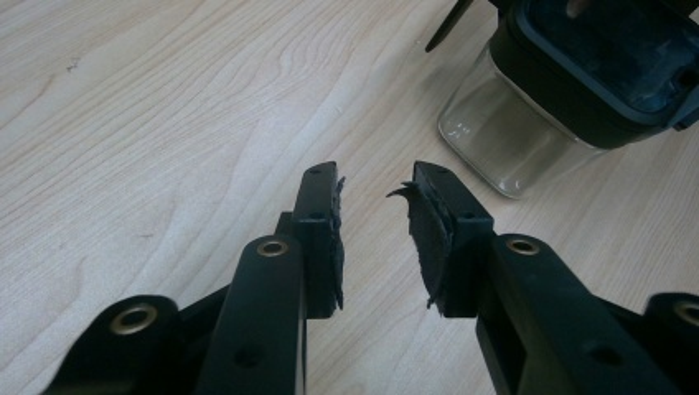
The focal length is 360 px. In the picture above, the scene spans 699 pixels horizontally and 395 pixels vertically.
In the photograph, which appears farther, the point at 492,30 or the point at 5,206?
the point at 492,30

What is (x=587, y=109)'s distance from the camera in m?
0.136

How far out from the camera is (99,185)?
179 mm

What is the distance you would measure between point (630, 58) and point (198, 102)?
205 millimetres

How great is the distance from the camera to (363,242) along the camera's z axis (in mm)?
188

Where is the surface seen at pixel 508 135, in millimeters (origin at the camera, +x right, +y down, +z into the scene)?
(81, -32, 183)

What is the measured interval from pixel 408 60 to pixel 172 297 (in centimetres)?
19.7

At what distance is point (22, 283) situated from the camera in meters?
0.158

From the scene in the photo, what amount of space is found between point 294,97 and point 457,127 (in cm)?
9.6

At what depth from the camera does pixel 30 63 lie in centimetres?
19.7

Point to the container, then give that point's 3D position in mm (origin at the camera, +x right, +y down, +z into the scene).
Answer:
[530, 134], at (88, -31, 174)

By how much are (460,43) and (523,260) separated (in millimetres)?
221

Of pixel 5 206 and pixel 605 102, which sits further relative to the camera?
pixel 5 206

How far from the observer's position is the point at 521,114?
17.1 cm

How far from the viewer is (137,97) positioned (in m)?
0.199

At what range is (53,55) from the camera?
20.1 cm

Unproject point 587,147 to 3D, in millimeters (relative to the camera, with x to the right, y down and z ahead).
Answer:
(104, -22, 156)

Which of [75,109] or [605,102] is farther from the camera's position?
[75,109]
